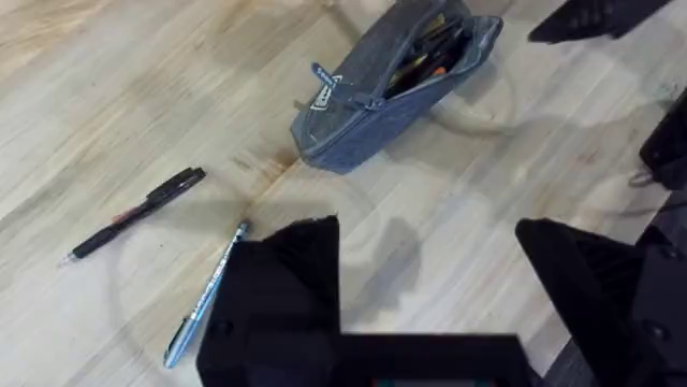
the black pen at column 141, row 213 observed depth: 349 mm
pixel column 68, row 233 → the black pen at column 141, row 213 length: 63 mm
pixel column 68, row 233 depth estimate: 342 mm
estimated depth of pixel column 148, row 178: 361 mm
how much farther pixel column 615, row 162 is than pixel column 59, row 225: 142 mm
